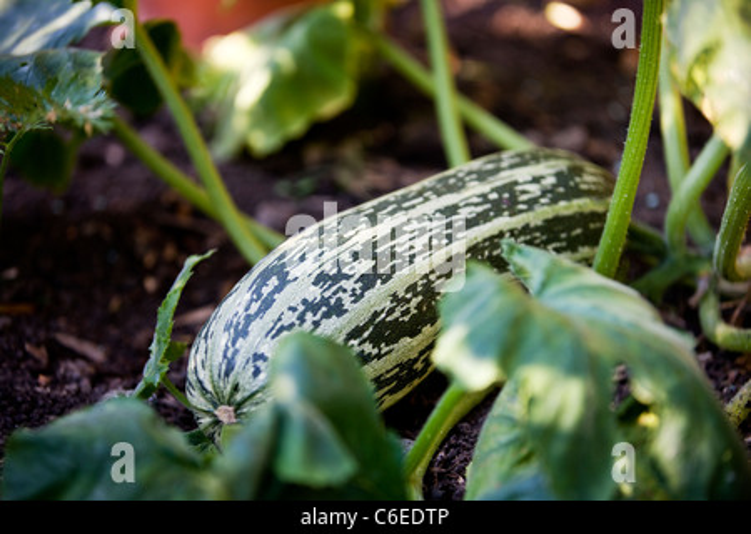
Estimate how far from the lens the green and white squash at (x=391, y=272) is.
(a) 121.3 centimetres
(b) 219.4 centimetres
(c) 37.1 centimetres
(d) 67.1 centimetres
d
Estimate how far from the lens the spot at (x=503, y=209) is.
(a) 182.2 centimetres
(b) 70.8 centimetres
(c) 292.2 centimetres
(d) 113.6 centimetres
b
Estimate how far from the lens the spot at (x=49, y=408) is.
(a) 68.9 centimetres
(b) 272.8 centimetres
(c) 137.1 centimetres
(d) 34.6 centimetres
a
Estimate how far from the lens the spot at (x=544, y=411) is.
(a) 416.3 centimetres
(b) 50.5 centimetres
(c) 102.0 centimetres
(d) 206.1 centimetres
b
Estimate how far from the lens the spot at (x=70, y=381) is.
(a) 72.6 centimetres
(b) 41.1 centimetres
a
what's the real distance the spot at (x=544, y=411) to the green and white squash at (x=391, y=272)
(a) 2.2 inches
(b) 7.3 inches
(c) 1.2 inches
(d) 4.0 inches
b
